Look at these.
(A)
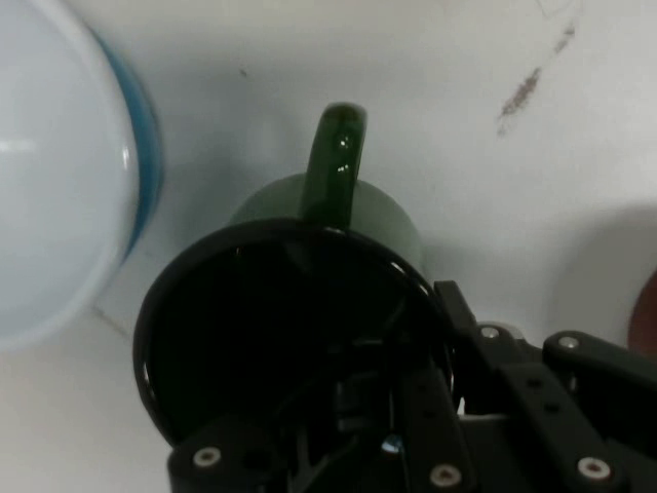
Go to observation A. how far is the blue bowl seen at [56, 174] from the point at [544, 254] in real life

223 mm

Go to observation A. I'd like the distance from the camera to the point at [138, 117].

269 mm

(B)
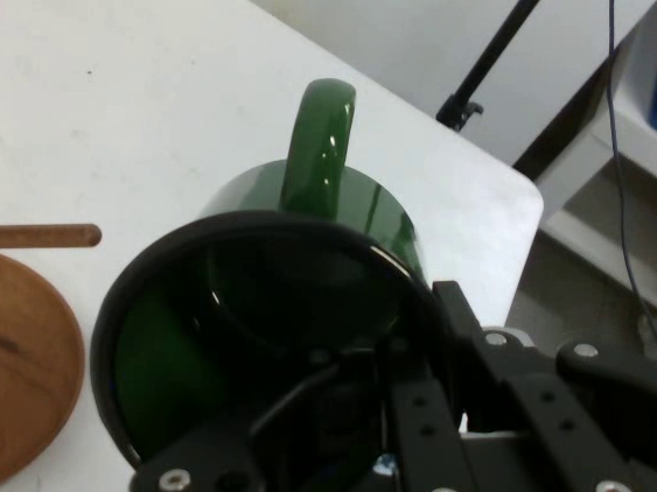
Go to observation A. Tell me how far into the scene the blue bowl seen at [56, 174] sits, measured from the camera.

286 mm

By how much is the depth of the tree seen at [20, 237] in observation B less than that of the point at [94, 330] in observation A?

46 mm

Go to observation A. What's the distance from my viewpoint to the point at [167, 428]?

175 mm

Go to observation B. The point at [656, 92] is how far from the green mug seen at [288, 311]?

1110 mm

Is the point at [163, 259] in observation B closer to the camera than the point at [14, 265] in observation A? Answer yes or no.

yes

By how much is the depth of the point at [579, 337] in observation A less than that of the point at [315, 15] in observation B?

874 mm

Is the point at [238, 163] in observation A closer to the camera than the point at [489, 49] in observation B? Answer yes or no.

yes

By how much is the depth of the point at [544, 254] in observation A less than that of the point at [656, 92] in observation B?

883 mm

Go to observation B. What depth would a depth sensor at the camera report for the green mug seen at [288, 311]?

229 mm

